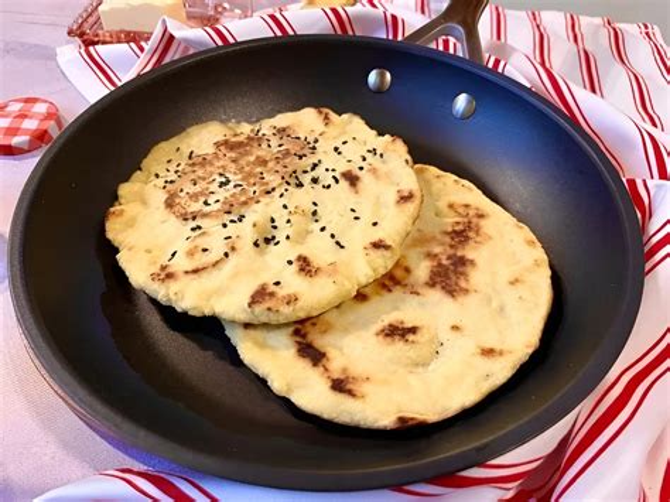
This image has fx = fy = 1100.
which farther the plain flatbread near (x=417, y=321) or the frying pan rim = the plain flatbread
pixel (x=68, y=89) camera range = 73.8cm
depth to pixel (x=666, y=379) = 54.7cm
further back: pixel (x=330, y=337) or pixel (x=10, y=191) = pixel (x=10, y=191)
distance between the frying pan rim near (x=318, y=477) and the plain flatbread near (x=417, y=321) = 10.9cm
